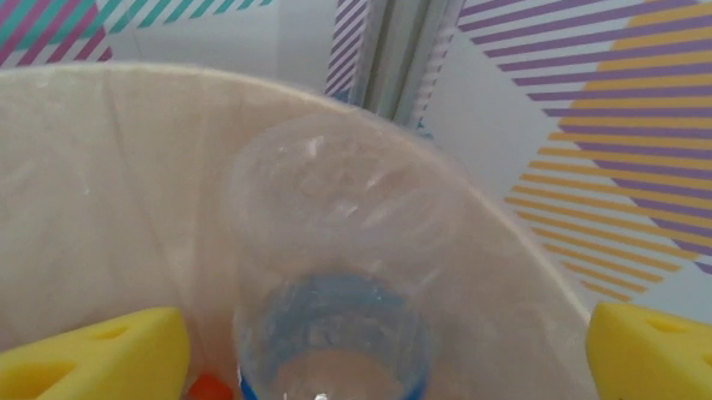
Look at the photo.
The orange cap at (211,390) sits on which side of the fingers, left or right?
left
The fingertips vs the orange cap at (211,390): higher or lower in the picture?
higher
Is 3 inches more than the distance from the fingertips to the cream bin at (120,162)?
no
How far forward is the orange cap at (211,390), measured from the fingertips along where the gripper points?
3.8 inches
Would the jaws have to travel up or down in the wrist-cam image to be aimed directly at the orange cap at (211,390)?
down
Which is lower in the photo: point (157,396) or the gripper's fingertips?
point (157,396)
